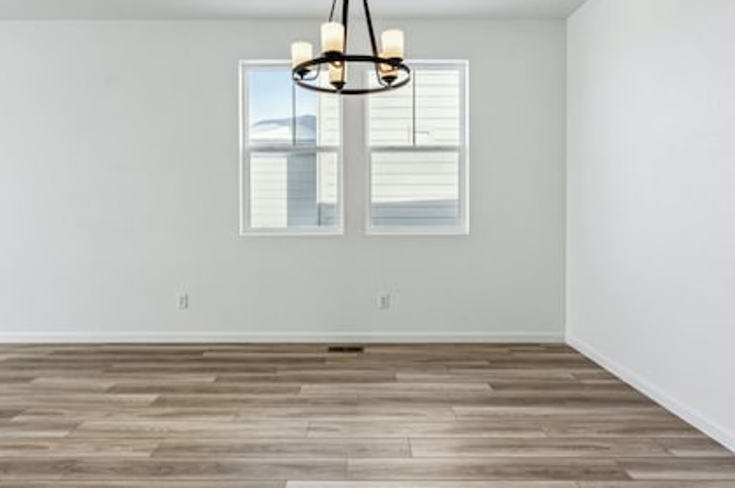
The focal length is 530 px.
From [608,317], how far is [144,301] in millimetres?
3665

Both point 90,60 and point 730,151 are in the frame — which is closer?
point 730,151

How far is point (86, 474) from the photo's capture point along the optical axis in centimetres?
226

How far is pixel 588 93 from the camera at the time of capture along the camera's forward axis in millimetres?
4066

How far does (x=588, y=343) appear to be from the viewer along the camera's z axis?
4.20 metres

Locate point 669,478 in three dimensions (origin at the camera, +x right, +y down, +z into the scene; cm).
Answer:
(125, 97, 233)

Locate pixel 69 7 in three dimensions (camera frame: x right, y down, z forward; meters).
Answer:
(-2.37, -1.88, 3.95)

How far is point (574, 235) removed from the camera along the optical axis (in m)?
4.42

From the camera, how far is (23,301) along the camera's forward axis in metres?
4.41

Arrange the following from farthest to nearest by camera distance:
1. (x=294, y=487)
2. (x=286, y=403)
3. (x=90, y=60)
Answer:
(x=90, y=60)
(x=286, y=403)
(x=294, y=487)

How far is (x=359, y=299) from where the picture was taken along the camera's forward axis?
4.54 meters

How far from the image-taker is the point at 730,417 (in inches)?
103

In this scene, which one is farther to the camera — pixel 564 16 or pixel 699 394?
pixel 564 16

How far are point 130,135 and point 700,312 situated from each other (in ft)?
13.9

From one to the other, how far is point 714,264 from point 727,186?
394 mm

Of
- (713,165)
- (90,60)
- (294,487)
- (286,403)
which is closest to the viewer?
(294,487)

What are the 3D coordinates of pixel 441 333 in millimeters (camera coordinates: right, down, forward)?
(622, 747, 4576)

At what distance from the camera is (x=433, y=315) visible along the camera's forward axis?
457 cm

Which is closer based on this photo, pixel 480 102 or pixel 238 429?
pixel 238 429

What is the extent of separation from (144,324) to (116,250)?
2.21ft

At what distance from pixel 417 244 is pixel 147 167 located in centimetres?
240

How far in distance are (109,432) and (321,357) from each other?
1.69 m

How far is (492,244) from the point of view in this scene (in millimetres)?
4563
